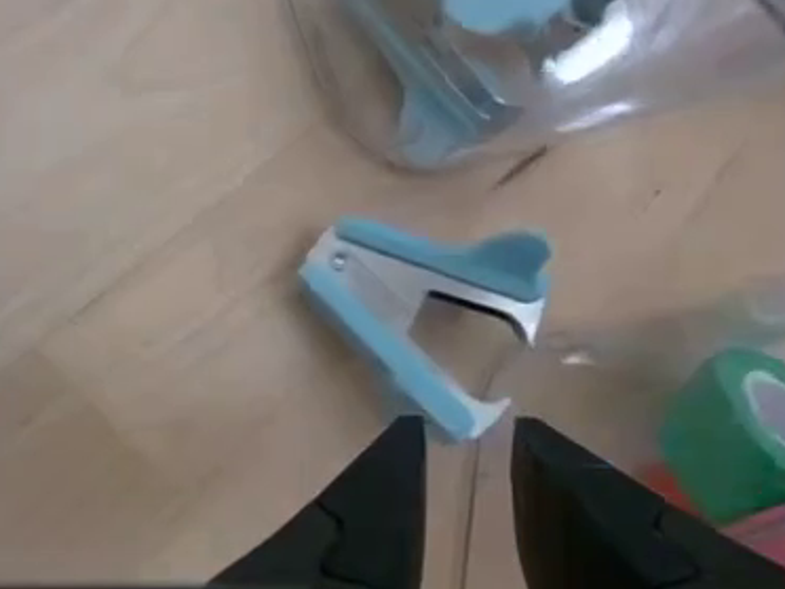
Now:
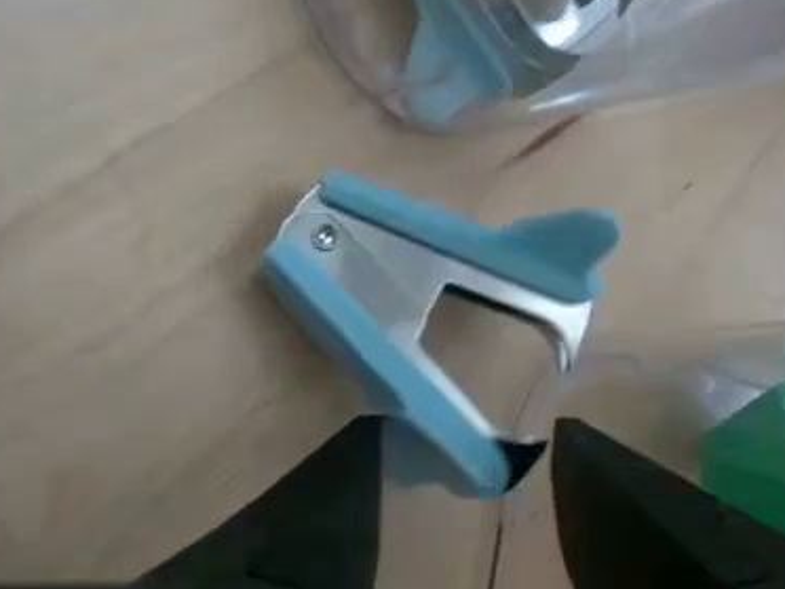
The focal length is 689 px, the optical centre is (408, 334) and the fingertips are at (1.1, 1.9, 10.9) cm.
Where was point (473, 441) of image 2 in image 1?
[452, 404]
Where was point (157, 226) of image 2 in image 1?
[228, 259]
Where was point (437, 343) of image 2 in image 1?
[424, 331]
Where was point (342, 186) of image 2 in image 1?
[350, 225]
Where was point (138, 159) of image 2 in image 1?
[212, 216]
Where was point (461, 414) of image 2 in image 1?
[441, 384]
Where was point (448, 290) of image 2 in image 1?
[431, 294]
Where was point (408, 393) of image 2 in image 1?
[401, 369]
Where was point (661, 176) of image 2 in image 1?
[630, 186]
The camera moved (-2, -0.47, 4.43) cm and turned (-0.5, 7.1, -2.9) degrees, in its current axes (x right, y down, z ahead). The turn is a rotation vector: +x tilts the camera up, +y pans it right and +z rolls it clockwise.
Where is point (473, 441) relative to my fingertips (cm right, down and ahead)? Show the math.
In image 1: (452, 404)
Lens distortion: small
Corrected for the turn = (452, 404) rotated by (0.5, -7.1, 2.9) degrees = (363, 398)
Parallax in x = 363 - 473 = -110 px
Pixels from centre = 363 - 408 = -45 px
Depth = (focal length × move right - pixels from centre × move ahead) / parallax = (689 × (-2) - (-45) × 4.43) / (-110) = (-1378 - (-199.35)) / (-110) = -1178.65 / (-110) = 10.7 cm
Right of the camera = (x - centre x) × depth / focal length = (473 - 408) × 10.7 / 689 = 1.0 cm
Down from the camera = (y - centre y) × depth / focal length = (441 - 334) × 10.7 / 689 = 1.7 cm
From the fingertips = (right, down, depth) - fingertips = (1.0, 1.7, 10.7) - (1.1, 1.9, 10.9) = (-0.1, -0.2, -0.2) cm
Would the fingertips close on that exact spot? yes
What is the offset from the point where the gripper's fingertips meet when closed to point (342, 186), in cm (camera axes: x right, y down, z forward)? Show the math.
In image 1: (350, 225)
Lens distortion: small
Corrected for the turn = (350, 225) rotated by (0.5, -7.1, 2.9) degrees = (268, 212)
Parallax in x = 268 - 342 = -74 px
Pixels from centre = 268 - 408 = -140 px
Depth = (focal length × move right - pixels from centre × move ahead) / parallax = (689 × (-2) - (-140) × 4.43) / (-74) = (-1378 - (-620.2)) / (-74) = -757.8 / (-74) = 10.2 cm
Right of the camera = (x - centre x) × depth / focal length = (342 - 408) × 10.2 / 689 = -1.0 cm
Down from the camera = (y - centre y) × depth / focal length = (186 - 334) × 10.2 / 689 = -2.2 cm
From the fingertips = (right, down, depth) - fingertips = (-1.0, -2.2, 10.2) - (1.1, 1.9, 10.9) = (-2.1, -4.1, -0.7) cm
Would the fingertips close on that exact spot? no
